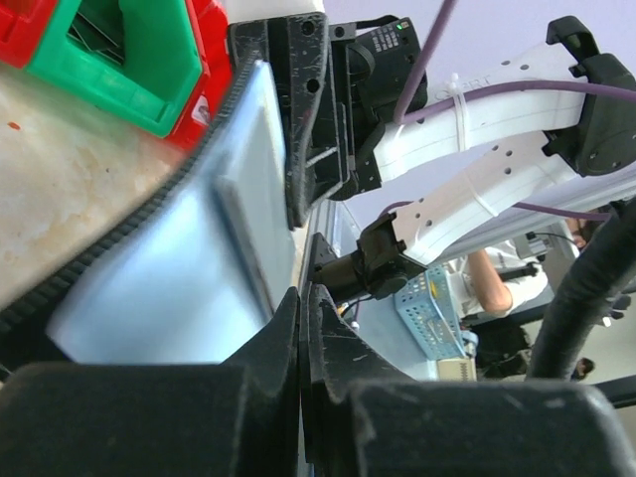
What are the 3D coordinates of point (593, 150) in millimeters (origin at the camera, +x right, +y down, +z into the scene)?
(249, -79, 390)

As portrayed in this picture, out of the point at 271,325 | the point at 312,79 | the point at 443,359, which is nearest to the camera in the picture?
the point at 271,325

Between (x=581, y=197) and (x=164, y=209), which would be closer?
(x=164, y=209)

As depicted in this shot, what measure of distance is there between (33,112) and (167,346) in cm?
25.4

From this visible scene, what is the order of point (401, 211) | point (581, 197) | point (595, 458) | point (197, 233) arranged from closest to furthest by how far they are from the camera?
1. point (595, 458)
2. point (197, 233)
3. point (401, 211)
4. point (581, 197)

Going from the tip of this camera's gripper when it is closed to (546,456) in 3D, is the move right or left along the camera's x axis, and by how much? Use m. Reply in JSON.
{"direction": "right", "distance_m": 0.020}

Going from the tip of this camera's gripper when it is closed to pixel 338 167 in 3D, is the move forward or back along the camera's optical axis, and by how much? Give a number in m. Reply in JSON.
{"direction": "forward", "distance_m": 0.123}

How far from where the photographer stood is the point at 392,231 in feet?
1.78

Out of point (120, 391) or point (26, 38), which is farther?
point (26, 38)

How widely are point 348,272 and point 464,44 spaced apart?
1.408ft

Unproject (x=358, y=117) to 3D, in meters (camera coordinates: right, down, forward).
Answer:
(0.033, -0.100, 0.358)

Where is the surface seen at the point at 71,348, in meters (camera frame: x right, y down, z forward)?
(-0.056, 0.025, 0.095)

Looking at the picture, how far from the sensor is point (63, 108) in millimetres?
314

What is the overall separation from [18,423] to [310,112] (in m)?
0.21

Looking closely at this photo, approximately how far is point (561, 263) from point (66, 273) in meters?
1.22

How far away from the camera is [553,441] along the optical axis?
0.03 meters

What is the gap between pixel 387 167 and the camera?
0.39m

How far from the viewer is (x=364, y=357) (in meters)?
0.09

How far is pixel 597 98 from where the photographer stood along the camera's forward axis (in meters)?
0.35

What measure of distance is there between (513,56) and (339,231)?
0.41 m

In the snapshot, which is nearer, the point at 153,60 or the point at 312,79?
the point at 312,79

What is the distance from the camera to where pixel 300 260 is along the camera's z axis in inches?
23.78

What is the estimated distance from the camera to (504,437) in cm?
3.1

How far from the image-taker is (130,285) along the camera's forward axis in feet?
0.35

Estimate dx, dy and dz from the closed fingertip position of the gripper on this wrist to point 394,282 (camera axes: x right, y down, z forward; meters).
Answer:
(0.099, 0.036, 0.394)

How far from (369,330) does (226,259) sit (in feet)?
2.04

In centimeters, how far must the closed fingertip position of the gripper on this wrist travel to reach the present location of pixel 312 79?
13.8
